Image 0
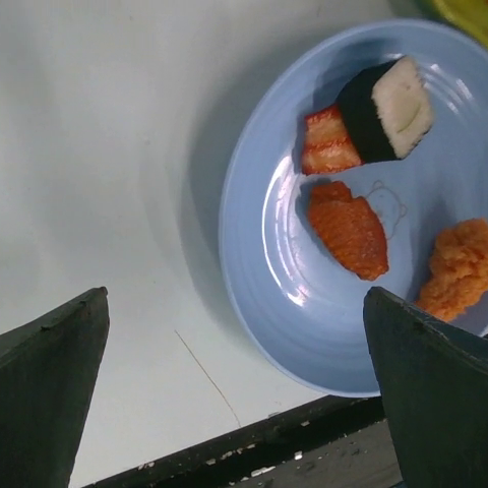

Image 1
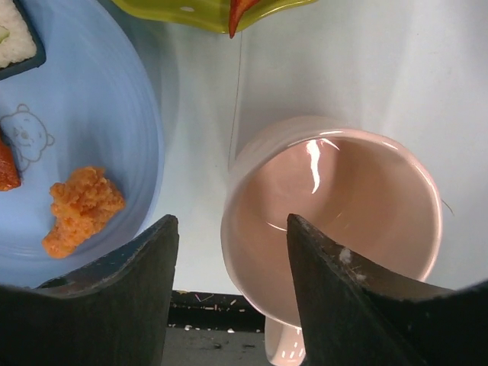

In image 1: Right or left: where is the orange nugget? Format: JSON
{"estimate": "left"}
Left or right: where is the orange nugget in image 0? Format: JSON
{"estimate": "right"}
